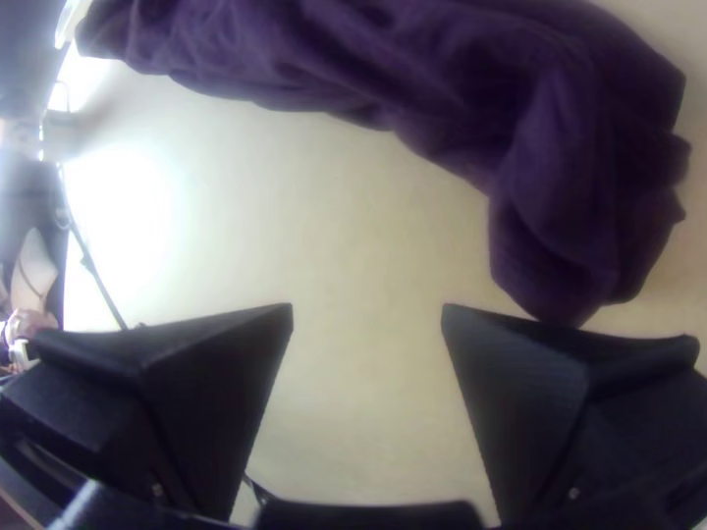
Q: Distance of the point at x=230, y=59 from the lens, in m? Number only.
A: 0.173
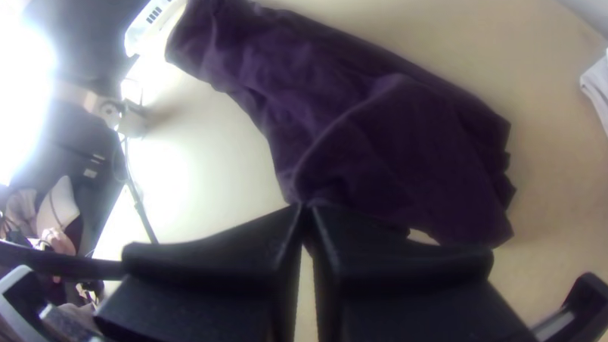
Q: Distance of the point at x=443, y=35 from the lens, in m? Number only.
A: 0.278
